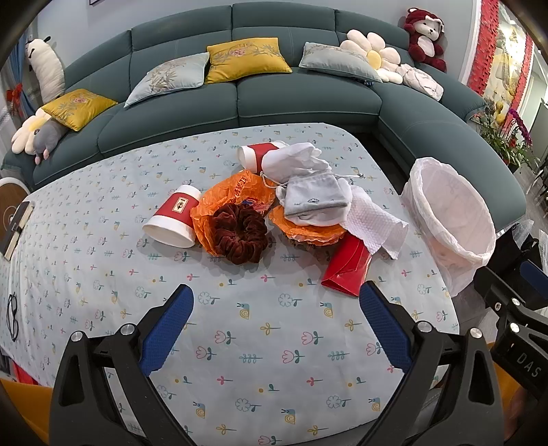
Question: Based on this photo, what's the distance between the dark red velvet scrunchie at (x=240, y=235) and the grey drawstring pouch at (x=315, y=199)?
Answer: 0.107 m

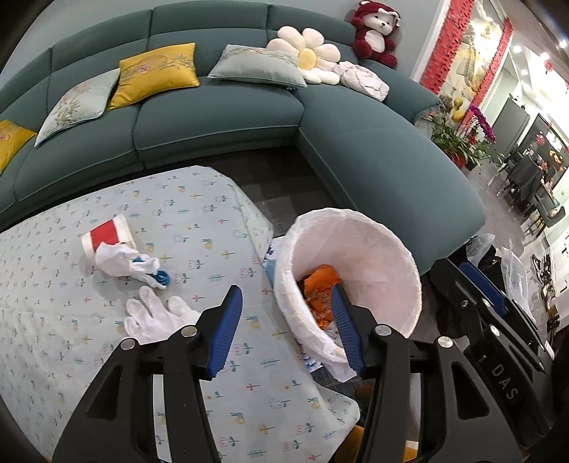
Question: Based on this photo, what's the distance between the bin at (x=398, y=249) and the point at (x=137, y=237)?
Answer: 0.458 m

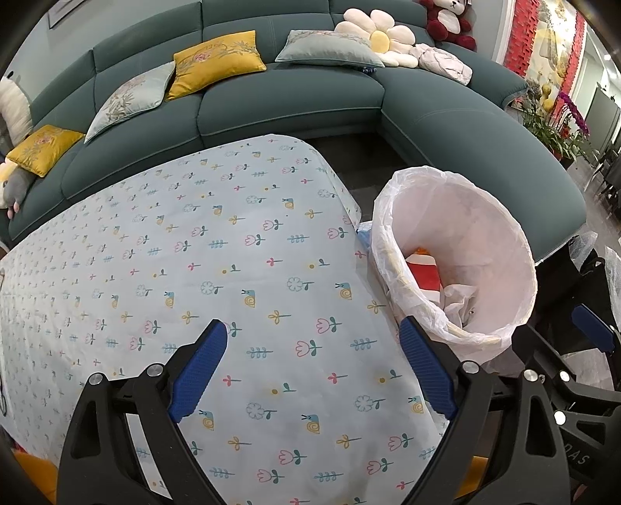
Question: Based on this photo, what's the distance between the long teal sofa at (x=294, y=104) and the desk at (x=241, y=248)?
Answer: 0.663 m

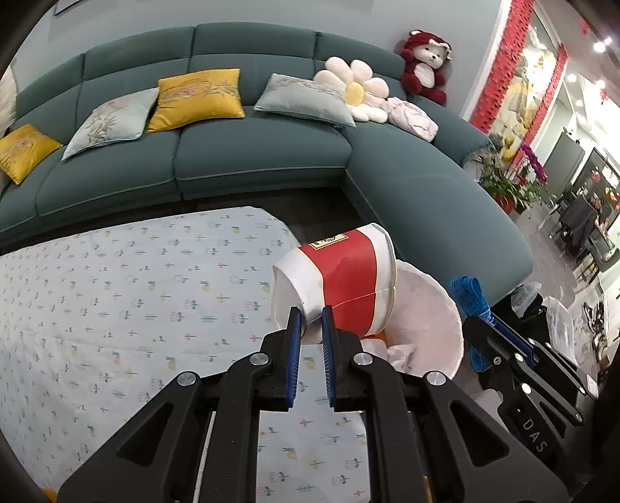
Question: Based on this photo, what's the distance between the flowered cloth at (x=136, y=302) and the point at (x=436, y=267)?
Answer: 0.696 m

